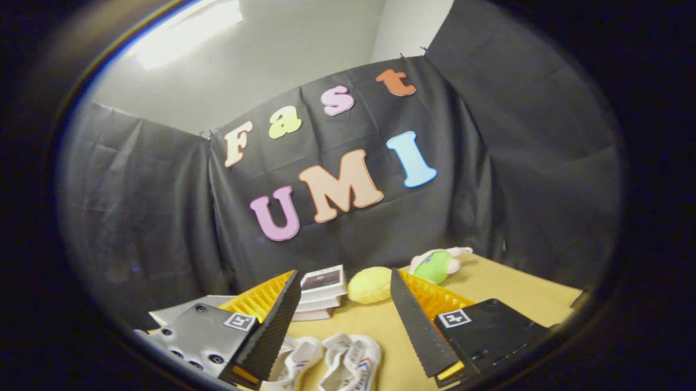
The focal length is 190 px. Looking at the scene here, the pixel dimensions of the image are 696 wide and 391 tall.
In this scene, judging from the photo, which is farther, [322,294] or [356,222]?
[356,222]

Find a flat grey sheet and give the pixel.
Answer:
[177,311]

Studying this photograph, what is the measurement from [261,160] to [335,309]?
1065 mm

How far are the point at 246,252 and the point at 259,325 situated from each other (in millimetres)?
1196

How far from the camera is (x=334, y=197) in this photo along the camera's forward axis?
100.7 centimetres

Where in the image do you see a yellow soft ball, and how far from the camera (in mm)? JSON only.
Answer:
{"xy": [368, 285], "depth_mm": 499}

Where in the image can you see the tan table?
(512, 290)

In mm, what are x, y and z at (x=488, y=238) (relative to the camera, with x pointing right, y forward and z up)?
(707, 744, -244)

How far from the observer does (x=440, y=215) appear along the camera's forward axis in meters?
0.847

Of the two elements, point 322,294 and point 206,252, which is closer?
point 322,294

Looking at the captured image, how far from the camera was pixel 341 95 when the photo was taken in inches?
42.88

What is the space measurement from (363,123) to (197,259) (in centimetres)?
134.3

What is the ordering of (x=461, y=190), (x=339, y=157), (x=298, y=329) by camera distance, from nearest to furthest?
(x=298, y=329) < (x=461, y=190) < (x=339, y=157)

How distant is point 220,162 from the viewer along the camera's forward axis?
1.199 metres

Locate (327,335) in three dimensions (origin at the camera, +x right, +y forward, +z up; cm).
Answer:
(-5.4, 36.3, -41.8)

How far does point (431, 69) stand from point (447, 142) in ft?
2.326

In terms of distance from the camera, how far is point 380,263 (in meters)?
0.918

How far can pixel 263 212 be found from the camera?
1076 millimetres

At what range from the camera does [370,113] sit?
102.7 centimetres

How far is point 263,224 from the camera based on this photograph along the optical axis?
3.491ft
